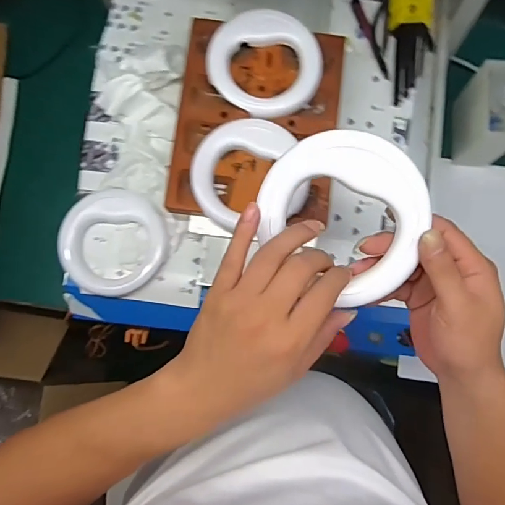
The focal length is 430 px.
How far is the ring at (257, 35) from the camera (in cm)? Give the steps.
Endpoints: (205, 64), (322, 64)
True size ≈ 13.9 cm
Size in the image = 322 - 205 = 117 px
Distance from the camera = focal length × true size / size in the image = 430 × 13.9 / 117 = 51.1 cm
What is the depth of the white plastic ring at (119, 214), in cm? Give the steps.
Endpoints: (57, 243), (168, 243)
True size ≈ 14.0 cm
Size in the image = 168 - 57 = 111 px
Distance from the camera = focal length × true size / size in the image = 430 × 14.0 / 111 = 54.2 cm
